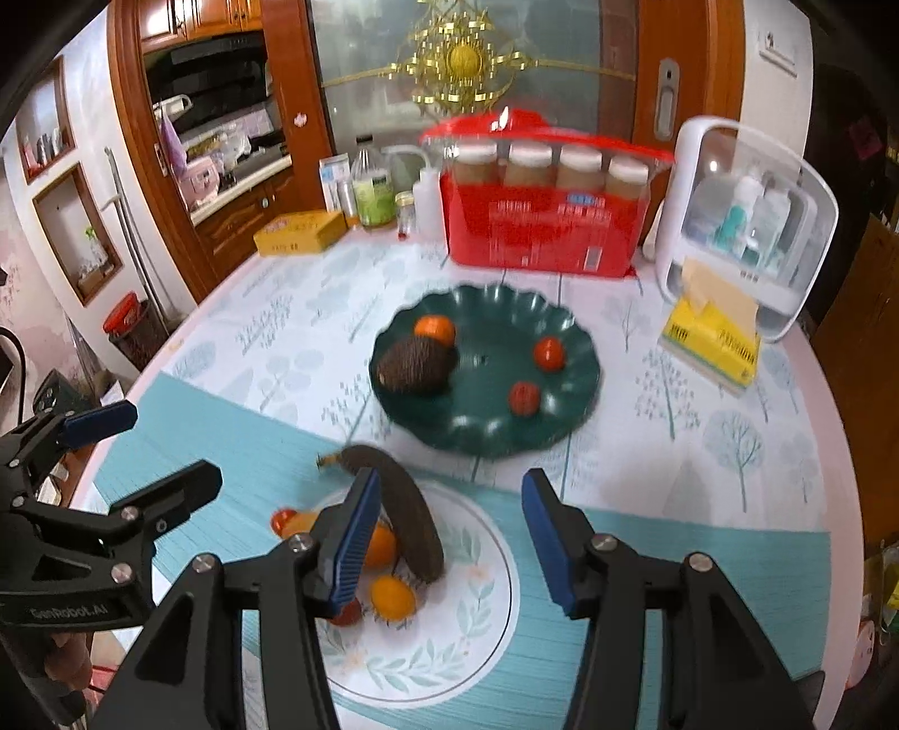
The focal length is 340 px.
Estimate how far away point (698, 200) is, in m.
0.35
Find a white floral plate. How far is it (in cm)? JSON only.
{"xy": [450, 646], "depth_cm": 20.6}
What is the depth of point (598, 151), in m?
0.33
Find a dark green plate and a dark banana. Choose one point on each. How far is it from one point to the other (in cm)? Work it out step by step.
Dark green plate: at (561, 416), depth ≈ 31.1 cm
Dark banana: at (405, 517), depth ≈ 24.8 cm
Offset in the image plane ≈ 15.7 cm
Depth offset = 31.1 - 24.8 = 6.3 cm
Straight-line distance = √(offset in the image plane² + depth offset²) = √(15.7² + 6.3²) = 16.9 cm
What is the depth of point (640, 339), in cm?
39.1
